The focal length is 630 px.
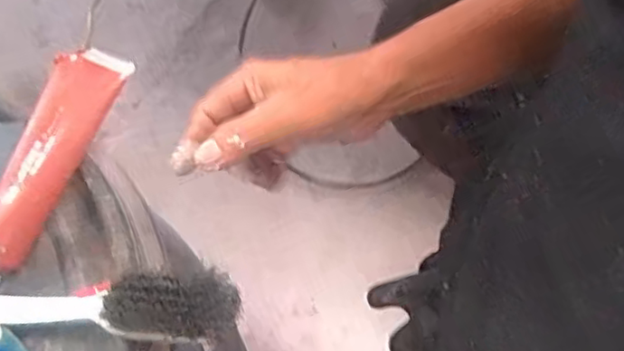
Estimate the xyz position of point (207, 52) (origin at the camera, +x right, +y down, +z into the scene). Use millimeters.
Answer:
(-294, -345, 1762)

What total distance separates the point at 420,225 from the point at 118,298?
1234 mm

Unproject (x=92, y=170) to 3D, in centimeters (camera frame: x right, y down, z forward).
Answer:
(-15.9, -0.4, 45.6)

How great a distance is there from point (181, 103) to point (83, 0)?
598 mm

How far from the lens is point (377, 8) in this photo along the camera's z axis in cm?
206.3

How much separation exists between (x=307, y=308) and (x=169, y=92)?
2.254 feet

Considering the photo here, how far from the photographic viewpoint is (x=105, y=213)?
436mm

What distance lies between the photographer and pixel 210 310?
379 mm

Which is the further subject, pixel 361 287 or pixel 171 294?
pixel 361 287

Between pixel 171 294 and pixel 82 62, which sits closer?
pixel 171 294

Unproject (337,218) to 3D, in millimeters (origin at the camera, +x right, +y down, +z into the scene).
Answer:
(62, 102, 1531)

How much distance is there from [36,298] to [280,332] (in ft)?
3.295

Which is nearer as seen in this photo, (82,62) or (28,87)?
(82,62)

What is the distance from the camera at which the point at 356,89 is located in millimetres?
407

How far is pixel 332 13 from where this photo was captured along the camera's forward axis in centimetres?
197.3

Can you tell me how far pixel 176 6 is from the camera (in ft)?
6.037

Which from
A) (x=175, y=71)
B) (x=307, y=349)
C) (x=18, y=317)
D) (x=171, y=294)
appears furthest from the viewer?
(x=175, y=71)

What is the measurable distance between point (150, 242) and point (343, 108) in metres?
0.179

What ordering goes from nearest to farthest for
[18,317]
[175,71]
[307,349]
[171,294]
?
[171,294], [18,317], [307,349], [175,71]

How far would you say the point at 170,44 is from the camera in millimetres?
1762

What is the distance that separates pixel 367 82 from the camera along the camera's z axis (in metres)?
0.408

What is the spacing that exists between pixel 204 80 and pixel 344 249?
2.015ft

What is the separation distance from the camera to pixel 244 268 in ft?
4.714
